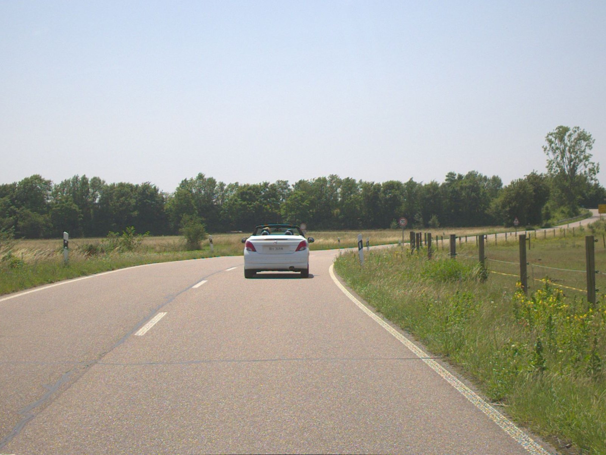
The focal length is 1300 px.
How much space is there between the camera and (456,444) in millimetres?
8693

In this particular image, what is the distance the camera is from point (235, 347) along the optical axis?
590 inches

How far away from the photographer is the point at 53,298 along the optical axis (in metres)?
23.6

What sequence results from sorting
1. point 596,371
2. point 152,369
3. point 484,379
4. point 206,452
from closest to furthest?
point 206,452 < point 596,371 < point 484,379 < point 152,369

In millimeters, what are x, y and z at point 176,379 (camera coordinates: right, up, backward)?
(-1164, -1391, -11959)

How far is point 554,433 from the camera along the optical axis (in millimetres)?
8791

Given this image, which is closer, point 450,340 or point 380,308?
point 450,340

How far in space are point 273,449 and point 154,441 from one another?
32.9 inches

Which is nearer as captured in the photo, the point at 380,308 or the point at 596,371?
the point at 596,371

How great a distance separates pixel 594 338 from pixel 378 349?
9.29 ft

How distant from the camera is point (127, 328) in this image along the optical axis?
17429 millimetres

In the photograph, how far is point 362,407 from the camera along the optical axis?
1027 cm

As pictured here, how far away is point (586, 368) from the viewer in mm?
10628

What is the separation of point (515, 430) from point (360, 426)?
3.63 feet

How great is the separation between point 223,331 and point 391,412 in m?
7.03

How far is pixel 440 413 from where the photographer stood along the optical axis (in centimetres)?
1002

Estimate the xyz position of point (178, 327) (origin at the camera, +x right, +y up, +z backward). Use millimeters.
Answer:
(-1670, -1332, -17414)

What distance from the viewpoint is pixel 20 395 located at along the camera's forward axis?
35.7 ft

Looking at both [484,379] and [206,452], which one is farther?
[484,379]

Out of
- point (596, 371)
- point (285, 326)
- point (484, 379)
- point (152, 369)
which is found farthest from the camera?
point (285, 326)

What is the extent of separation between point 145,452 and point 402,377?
4.40 metres

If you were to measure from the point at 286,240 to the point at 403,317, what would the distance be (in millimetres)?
14128

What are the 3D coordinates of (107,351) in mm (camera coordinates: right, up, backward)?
(-2177, -1371, -14435)
